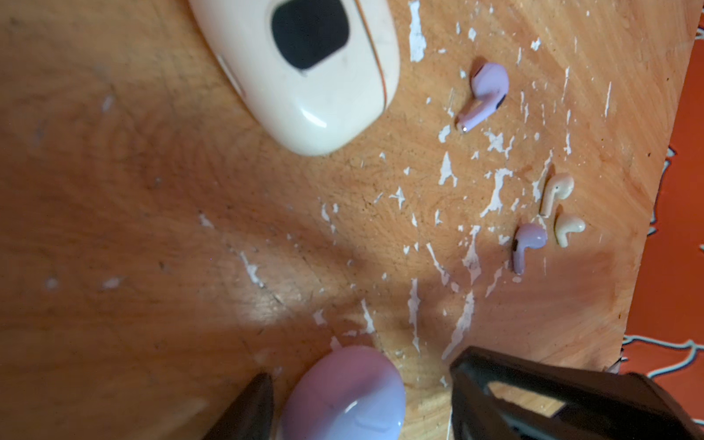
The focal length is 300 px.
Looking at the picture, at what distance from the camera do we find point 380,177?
0.372 ft

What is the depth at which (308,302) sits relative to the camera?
0.103 meters

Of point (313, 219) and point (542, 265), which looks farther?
point (542, 265)

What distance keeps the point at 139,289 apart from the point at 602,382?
163 millimetres

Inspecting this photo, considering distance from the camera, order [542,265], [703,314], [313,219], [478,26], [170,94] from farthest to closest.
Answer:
[703,314] → [542,265] → [478,26] → [313,219] → [170,94]

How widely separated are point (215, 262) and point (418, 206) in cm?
8.3

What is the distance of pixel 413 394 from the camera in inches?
5.89

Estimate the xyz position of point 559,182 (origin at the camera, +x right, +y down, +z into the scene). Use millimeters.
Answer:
(144, -25, 201)

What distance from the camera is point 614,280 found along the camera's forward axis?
0.396 metres

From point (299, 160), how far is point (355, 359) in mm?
65

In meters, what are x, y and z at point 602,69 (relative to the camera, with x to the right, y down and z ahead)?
(0.209, -0.117, 0.241)

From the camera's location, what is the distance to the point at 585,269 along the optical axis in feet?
0.991

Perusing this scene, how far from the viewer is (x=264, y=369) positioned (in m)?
0.097

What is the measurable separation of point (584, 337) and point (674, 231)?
1.236 feet

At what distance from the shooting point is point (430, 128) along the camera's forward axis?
0.126m

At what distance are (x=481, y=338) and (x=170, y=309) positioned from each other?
174 mm

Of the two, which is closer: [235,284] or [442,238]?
[235,284]

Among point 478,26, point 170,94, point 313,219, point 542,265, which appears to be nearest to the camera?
point 170,94

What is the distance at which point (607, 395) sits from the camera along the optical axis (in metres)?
0.111

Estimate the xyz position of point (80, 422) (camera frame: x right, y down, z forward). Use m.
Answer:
(-0.063, 0.044, 0.071)

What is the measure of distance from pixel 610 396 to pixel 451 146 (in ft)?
0.364

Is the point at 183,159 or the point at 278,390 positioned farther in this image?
the point at 278,390

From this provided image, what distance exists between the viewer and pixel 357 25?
0.231 feet
